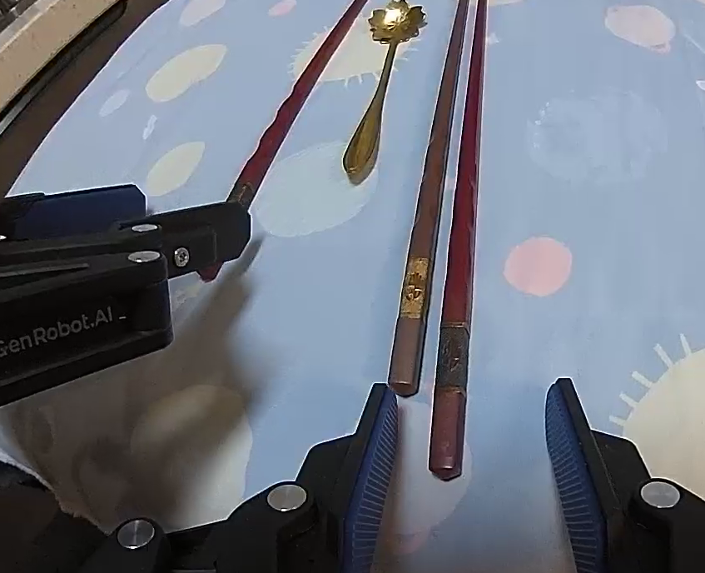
Q1. Give the depth of the point at <291, 525> relative to the camera. Report lengths in centimeters. Tell me briefly.
A1. 8 cm.

Q2. How far into the scene is the point at <531, 501>, counting from the camera? Report lengths in centimeters. Tell me briefly.
A2. Approximately 11 cm.

Q3. Where along the depth axis is the point at <193, 443>, counting from the camera? Report lengths in centimeters. Tell me briefly.
A3. Maybe 14 cm.

Q4. Depth reading at the point at <74, 391>? Report lengths in centimeters. Tell me briefly.
A4. It's 17 cm away.

Q5. Which has the larger distance to the camera, the point at <151, 403> or the point at <171, 103>? Tell me briefly.
A5. The point at <171, 103> is the farther one.

Q6. In this image, is the point at <648, 356> over 30 cm away from the camera? Yes or no?
A6. no

